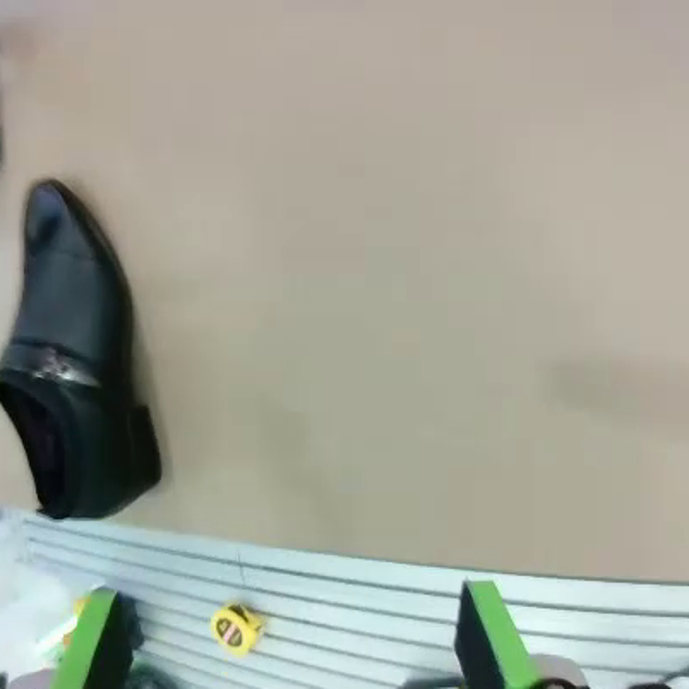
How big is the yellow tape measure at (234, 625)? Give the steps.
Actual size ≈ 5.6 cm
Edge pixels: (219, 610), (253, 644)
Size in pixels = √((253 − 219)² + (644 − 610)²) = 48 px
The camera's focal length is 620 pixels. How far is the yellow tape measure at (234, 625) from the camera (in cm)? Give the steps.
Distance from the camera = focal length × actual size ÷ size in pixels = 620 × 5.6 ÷ 48 = 72.3 cm
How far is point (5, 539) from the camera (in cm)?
205.8
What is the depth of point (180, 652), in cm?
80.5
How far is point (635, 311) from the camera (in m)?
0.28
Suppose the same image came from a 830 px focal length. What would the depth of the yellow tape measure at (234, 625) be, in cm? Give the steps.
Distance from the camera = focal length × actual size ÷ size in pixels = 830 × 5.6 ÷ 48 = 96.8 cm
